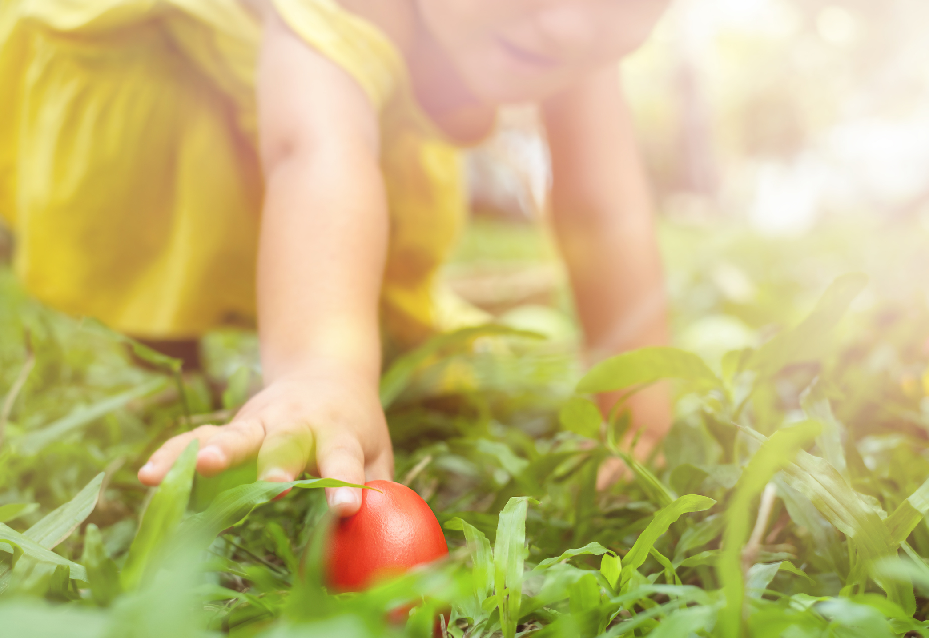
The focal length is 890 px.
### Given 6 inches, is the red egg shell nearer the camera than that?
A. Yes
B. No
B.

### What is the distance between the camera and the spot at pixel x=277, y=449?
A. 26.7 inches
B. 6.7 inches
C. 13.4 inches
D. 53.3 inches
C.

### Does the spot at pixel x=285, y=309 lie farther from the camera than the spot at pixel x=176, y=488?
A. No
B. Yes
B.

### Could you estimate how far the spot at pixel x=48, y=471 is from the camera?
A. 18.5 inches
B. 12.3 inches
A.

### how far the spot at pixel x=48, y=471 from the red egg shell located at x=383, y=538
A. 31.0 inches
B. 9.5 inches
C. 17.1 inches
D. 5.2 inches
B.

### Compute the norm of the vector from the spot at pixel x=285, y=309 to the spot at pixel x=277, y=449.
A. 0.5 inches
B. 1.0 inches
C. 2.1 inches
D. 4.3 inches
D.

